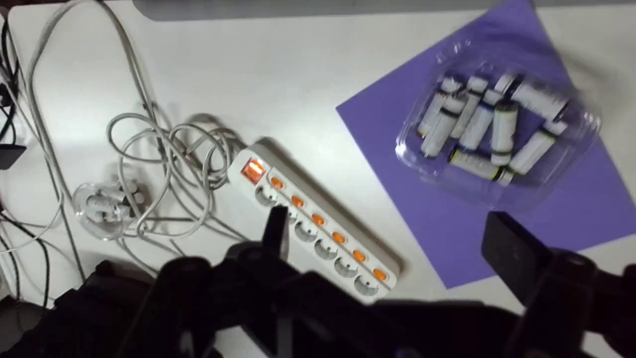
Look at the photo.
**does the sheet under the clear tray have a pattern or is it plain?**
plain, no pattern

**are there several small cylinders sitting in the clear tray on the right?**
yes, there are a bunch of small cylinders in it.

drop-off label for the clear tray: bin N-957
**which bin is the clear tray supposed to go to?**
it's supposed to go to bin N-957.

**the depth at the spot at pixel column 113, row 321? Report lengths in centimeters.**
75.6 centimetres.

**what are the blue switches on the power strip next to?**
the switches aren't blue, they're orange, and they sit next to the round sockets.

